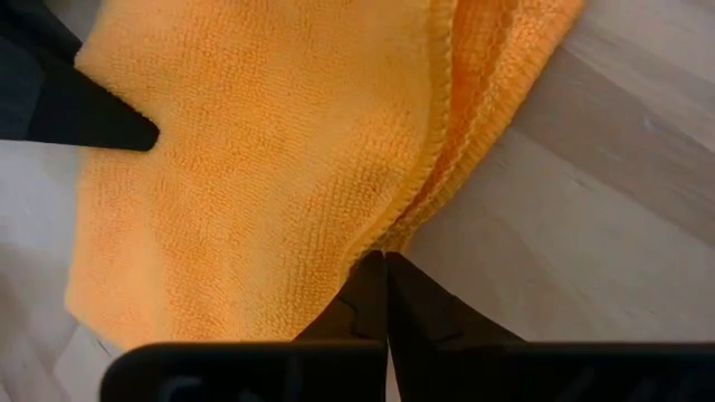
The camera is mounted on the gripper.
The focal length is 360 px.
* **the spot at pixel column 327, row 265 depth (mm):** 116
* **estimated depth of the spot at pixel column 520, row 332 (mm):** 110
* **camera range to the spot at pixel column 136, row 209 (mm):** 150
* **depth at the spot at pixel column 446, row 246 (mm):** 117
